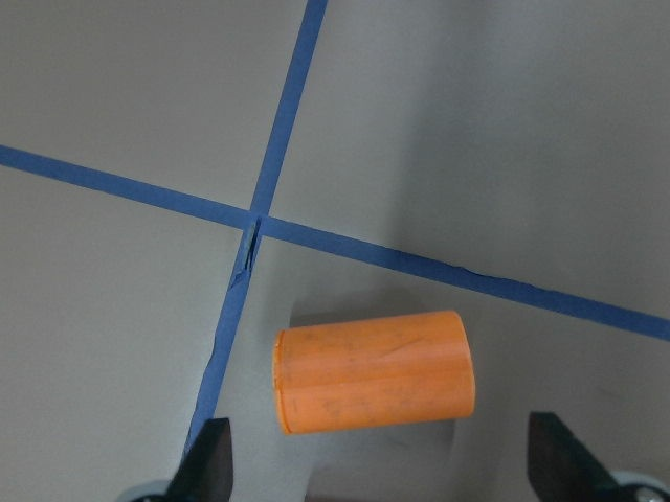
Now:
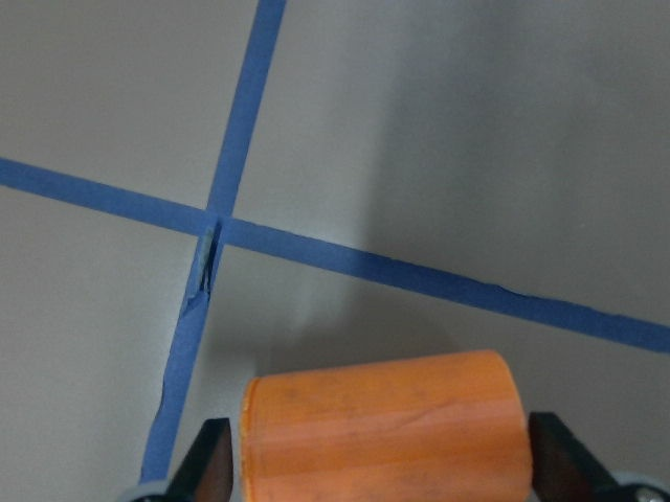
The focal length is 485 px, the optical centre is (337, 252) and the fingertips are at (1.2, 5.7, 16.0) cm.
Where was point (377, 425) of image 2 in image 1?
[368, 354]
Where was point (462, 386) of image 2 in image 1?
[427, 330]
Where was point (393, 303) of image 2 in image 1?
[386, 280]
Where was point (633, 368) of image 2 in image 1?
[562, 329]
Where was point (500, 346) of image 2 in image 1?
[463, 312]
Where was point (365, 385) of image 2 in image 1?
[361, 330]
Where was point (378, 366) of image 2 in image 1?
[373, 320]
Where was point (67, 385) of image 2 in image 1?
[142, 338]
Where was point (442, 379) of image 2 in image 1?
[414, 326]
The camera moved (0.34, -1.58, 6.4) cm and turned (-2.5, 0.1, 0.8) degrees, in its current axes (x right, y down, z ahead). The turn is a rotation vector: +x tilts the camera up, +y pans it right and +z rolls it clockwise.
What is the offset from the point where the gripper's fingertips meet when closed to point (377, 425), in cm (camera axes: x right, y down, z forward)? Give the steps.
Same point in image 1: (368, 354)
Lens distortion: small
With the camera's turn undone = (368, 354) rotated by (2.5, -0.1, -0.8) degrees = (368, 332)
Disparity in y = 332 - 425 = -93 px
Pixels from centre = 332 - 252 = 80 px
Depth = (focal length * move down - pixels from centre * move ahead) / disparity = (485 * (-1.58) - 80 * 6.4) / (-93) = (-766.3 - 512) / (-93) = -1278.3 / (-93) = 13.7 cm
Right of the camera = (x - centre x) * depth / focal length = (377 - 337) * 13.7 / 485 = 1.1 cm
Down from the camera = (y - centre y) * depth / focal length = (425 - 252) * 13.7 / 485 = 4.9 cm
Offset = (right, down, depth) - fingertips = (1.1, 4.9, 13.7) - (1.2, 5.7, 16.0) = (-0.1, -0.8, -2.3) cm
Between the fingers? maybe
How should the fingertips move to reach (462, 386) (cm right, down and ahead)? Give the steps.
Same point in image 1: (427, 330)
Lens distortion: small
With the camera's turn undone = (427, 330) rotated by (2.5, -0.1, -0.8) degrees = (427, 307)
Disparity in y = 307 - 386 = -79 px
Pixels from centre = 307 - 252 = 55 px
Depth = (focal length * move down - pixels from centre * move ahead) / disparity = (485 * (-1.58) - 55 * 6.4) / (-79) = (-766.3 - 352) / (-79) = -1118.3 / (-79) = 14.2 cm
Right of the camera = (x - centre x) * depth / focal length = (462 - 337) * 14.2 / 485 = 3.7 cm
Down from the camera = (y - centre y) * depth / focal length = (386 - 252) * 14.2 / 485 = 3.9 cm
Offset = (right, down, depth) - fingertips = (3.7, 3.9, 14.2) - (1.2, 5.7, 16.0) = (2.5, -1.8, -1.8) cm
Between the fingers? no
